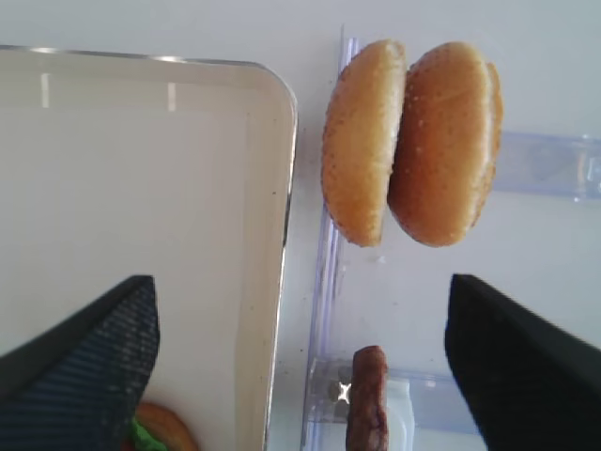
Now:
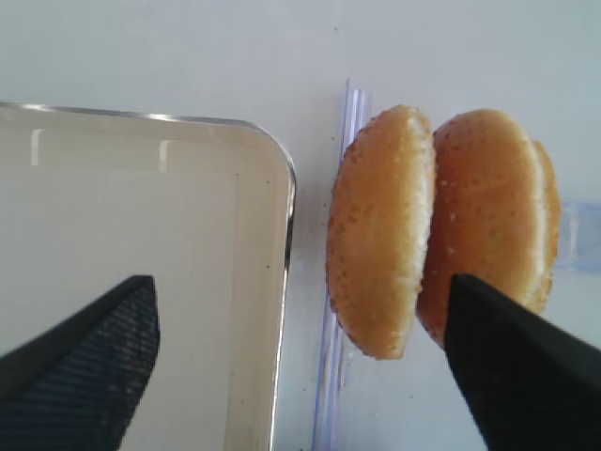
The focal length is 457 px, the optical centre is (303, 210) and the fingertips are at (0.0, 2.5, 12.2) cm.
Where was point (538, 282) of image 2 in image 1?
[485, 169]
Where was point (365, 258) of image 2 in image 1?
[349, 150]
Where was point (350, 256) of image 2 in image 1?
[338, 152]
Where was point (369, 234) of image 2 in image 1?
[352, 131]
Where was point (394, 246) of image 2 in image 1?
[371, 138]
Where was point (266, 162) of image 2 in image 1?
[272, 100]
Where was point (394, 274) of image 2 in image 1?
[371, 160]
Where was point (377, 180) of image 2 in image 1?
[359, 90]
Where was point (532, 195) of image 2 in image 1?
[482, 100]
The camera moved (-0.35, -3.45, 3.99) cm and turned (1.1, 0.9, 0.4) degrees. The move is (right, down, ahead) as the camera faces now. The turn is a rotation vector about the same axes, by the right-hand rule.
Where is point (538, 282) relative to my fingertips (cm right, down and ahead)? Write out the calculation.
Match in image 1: (485, 169)
Lens distortion: small
With the camera's turn undone = (485, 169) rotated by (-1.1, -0.9, -0.4) degrees = (476, 177)
Shift in y = 177 - 282 = -105 px
Pixels from centre = 177 - 210 = -33 px
Depth = (focal length * move down - pixels from centre * move ahead) / shift = (457 * (-3.45) - (-33) * 3.99) / (-105) = (-1576.65 - (-131.67)) / (-105) = -1444.98 / (-105) = 13.8 cm
Right of the camera = (x - centre x) * depth / focal length = (538 - 303) * 13.8 / 457 = 7.1 cm
Down from the camera = (y - centre y) * depth / focal length = (282 - 210) * 13.8 / 457 = 2.2 cm
Offset = (right, down, depth) - fingertips = (7.1, 2.2, 13.8) - (0.0, 2.5, 12.2) = (7.1, -0.3, 1.6) cm
Between the fingers? no
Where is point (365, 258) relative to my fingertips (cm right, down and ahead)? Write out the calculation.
Match in image 1: (349, 150)
Lens distortion: small
With the camera's turn undone = (349, 150) rotated by (-1.1, -0.9, -0.4) degrees = (341, 159)
Shift in y = 159 - 258 = -99 px
Pixels from centre = 159 - 210 = -51 px
Depth = (focal length * move down - pixels from centre * move ahead) / shift = (457 * (-3.45) - (-51) * 3.99) / (-99) = (-1576.65 - (-203.49)) / (-99) = -1373.16 / (-99) = 13.9 cm
Right of the camera = (x - centre x) * depth / focal length = (365 - 303) * 13.9 / 457 = 1.9 cm
Down from the camera = (y - centre y) * depth / focal length = (258 - 210) * 13.9 / 457 = 1.5 cm
Offset = (right, down, depth) - fingertips = (1.9, 1.5, 13.9) - (0.0, 2.5, 12.2) = (1.9, -1.0, 1.7) cm
Between the fingers? no
